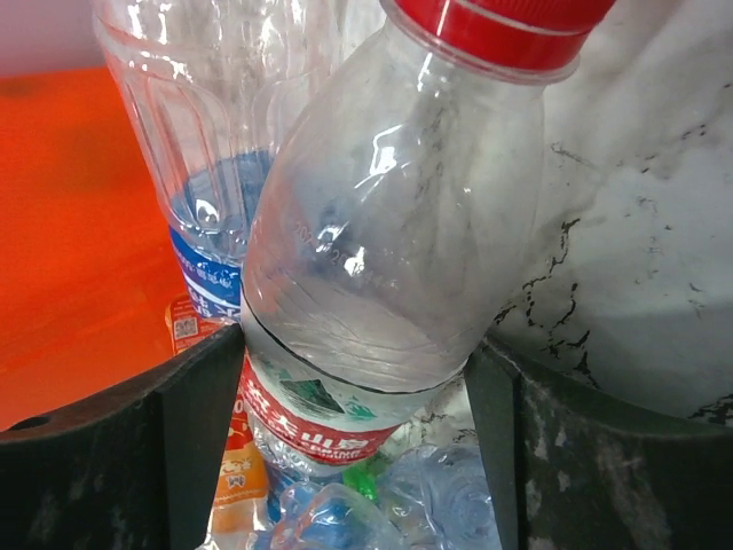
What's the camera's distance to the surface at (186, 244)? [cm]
16.7 cm.

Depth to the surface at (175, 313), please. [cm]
28.7 cm.

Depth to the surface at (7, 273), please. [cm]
25.8 cm.

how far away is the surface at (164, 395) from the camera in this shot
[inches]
3.7 in.

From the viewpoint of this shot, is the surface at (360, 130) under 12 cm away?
Yep.

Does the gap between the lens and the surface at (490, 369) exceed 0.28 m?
Nope.

